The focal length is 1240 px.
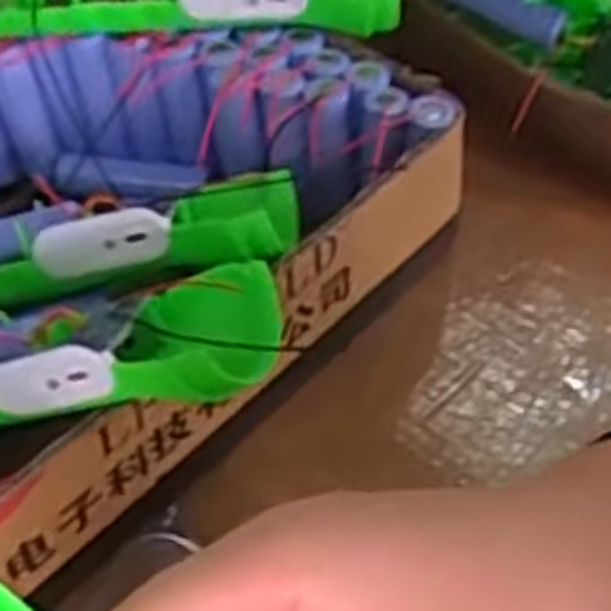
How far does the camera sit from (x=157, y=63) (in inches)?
20.27

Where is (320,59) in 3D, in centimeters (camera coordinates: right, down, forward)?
(0.7, -9.7, 50.4)

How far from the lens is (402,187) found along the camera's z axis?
451 millimetres

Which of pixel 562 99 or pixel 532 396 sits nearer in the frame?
pixel 532 396

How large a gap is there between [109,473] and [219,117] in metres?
0.17

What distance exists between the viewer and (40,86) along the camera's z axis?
52.9cm

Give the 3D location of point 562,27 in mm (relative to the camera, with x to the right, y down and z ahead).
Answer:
(108, -116, 526)

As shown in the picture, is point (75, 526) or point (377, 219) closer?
point (75, 526)

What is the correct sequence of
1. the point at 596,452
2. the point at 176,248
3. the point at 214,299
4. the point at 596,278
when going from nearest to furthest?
the point at 596,452 < the point at 214,299 < the point at 176,248 < the point at 596,278

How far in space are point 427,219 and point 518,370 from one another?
0.224 ft

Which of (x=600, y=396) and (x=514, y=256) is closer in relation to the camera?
(x=600, y=396)

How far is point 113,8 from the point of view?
506 millimetres

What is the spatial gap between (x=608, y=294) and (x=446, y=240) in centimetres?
7.1

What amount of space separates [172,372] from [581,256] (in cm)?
23.0

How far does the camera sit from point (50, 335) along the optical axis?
0.41 meters

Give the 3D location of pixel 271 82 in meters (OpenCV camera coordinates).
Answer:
(-0.013, -0.086, 0.494)

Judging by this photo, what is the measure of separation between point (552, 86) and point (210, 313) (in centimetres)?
21.2

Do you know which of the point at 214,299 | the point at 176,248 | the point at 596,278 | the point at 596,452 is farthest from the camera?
the point at 596,278

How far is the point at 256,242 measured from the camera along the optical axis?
435 millimetres

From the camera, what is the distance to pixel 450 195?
48.3 cm

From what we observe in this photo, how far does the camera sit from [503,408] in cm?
47.0

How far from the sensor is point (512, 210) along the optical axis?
1.770 ft

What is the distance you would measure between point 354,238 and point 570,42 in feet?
0.48
